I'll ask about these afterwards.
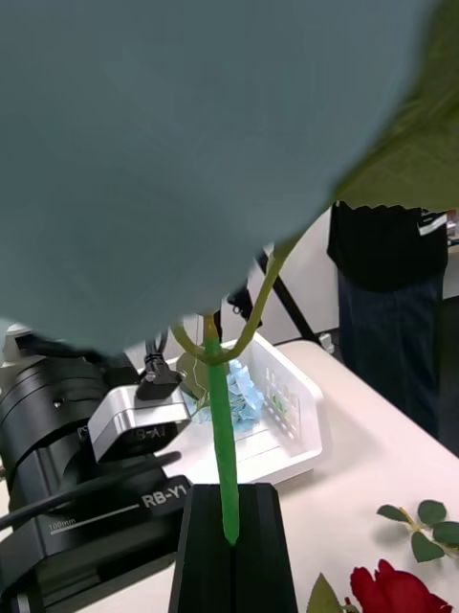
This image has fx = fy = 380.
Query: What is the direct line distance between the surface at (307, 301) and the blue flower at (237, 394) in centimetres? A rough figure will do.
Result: 186 centimeters
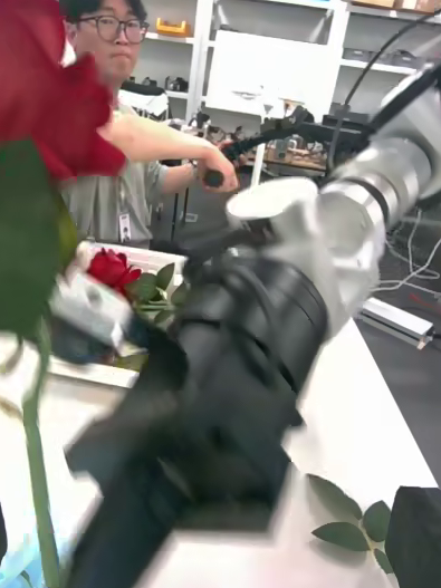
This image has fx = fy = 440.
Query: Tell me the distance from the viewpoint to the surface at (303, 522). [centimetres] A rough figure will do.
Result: 48 centimeters
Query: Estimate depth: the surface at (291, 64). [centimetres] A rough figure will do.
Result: 242 centimeters
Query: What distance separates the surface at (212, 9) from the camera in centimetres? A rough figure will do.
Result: 475 centimeters
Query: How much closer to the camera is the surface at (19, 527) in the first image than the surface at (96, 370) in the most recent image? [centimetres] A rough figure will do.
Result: 41 centimeters
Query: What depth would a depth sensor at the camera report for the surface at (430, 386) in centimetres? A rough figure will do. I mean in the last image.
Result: 201 centimeters
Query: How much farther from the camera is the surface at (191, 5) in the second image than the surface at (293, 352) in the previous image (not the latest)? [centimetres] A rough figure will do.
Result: 382 centimeters
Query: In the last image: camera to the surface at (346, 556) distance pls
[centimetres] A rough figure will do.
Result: 46 centimeters
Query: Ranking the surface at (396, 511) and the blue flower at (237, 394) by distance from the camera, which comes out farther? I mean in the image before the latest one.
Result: the blue flower at (237, 394)
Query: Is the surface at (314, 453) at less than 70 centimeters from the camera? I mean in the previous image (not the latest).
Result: yes
